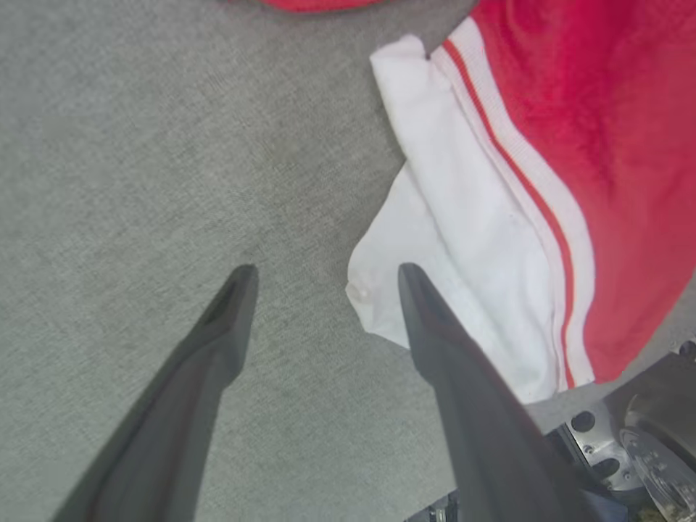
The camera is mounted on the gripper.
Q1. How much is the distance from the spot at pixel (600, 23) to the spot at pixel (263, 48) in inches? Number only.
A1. 5.0

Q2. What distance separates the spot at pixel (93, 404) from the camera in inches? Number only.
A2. 6.2

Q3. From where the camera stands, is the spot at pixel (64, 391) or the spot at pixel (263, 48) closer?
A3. spot at pixel (263, 48)

